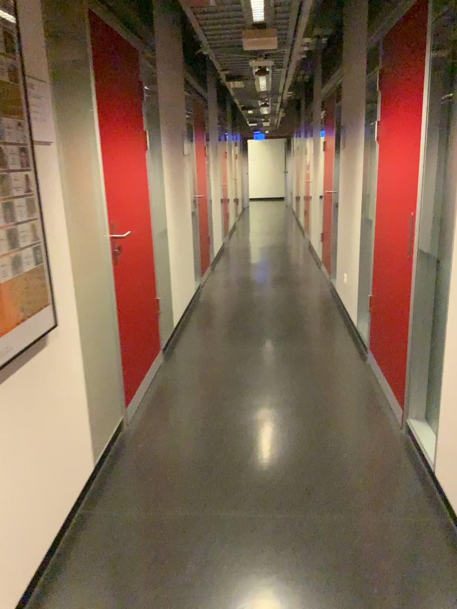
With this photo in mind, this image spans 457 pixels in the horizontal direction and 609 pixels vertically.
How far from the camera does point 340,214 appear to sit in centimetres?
478

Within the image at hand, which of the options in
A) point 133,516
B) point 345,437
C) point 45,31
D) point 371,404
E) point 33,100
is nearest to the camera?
point 33,100

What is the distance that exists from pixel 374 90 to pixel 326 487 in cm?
263

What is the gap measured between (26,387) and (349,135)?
11.6ft

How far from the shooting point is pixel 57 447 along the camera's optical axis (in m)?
1.90

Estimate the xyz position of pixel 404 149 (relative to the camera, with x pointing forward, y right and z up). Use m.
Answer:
(2.69, 0.94, 0.78)

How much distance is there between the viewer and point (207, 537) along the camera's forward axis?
77.4 inches

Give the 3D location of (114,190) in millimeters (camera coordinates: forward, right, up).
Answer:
(2709, -604, 574)

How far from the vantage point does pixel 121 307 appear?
110 inches

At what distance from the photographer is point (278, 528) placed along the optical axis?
200cm

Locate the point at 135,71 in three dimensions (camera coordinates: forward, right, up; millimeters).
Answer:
(2967, -537, 1324)

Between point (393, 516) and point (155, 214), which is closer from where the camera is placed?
point (393, 516)

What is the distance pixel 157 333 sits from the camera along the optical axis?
370cm

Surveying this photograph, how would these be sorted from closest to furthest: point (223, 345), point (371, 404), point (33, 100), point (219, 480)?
1. point (33, 100)
2. point (219, 480)
3. point (371, 404)
4. point (223, 345)

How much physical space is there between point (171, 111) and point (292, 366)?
2.27 meters

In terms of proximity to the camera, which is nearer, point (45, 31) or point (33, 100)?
point (33, 100)

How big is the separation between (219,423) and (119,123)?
1.75 metres

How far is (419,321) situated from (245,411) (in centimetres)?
112

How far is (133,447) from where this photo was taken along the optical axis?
2.62 metres

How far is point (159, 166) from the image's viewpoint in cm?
389

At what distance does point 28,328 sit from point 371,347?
2.44 meters

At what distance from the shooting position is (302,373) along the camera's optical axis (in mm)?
3459

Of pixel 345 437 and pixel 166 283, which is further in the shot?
pixel 166 283
